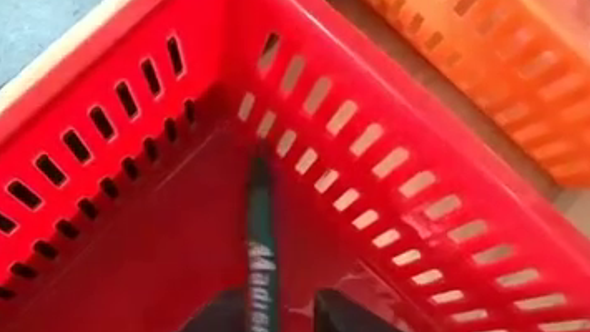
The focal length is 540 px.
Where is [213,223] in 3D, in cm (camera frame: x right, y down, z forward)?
(-2.1, 1.5, 13.7)

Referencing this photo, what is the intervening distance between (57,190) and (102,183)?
0.057ft

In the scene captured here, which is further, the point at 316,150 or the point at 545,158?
the point at 545,158

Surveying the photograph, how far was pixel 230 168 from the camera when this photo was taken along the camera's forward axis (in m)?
0.14

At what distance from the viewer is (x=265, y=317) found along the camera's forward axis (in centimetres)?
12.7

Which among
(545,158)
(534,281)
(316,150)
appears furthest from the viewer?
(545,158)

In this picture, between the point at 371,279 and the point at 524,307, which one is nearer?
the point at 524,307

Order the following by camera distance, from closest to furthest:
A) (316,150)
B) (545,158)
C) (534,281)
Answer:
(534,281), (316,150), (545,158)

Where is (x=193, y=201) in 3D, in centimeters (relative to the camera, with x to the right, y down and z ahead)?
(-2.6, 0.9, 13.7)

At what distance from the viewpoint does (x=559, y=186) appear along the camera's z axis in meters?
0.16

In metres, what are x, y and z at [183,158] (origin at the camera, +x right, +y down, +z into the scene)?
(-0.029, -0.002, 0.139)

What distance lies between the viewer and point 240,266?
135mm

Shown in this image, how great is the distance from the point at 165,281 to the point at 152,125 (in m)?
0.04

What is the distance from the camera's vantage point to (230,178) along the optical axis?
141mm

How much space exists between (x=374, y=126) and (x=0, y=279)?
8.4 centimetres

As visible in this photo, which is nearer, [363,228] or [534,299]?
[534,299]

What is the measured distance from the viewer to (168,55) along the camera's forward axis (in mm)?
107

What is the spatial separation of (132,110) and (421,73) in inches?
3.36

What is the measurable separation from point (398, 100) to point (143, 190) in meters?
0.07

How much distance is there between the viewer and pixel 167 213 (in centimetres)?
13.5

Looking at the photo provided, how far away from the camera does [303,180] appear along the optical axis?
13.9 centimetres

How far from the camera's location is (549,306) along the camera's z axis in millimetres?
107
